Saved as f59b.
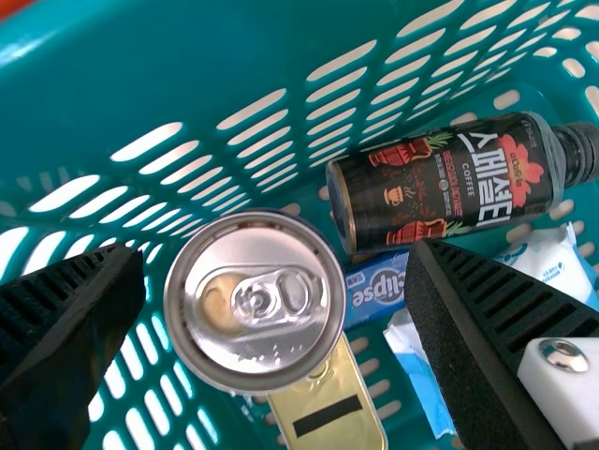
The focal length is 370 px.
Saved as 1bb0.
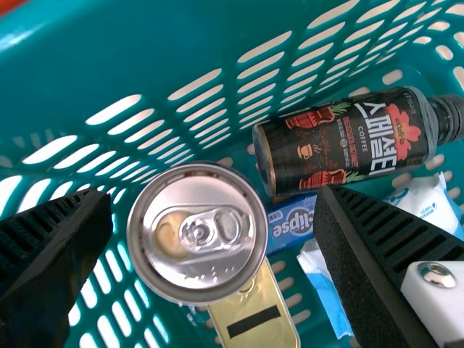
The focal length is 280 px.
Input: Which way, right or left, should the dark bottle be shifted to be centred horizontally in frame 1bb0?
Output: Left.
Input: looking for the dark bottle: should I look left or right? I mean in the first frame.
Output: Right.
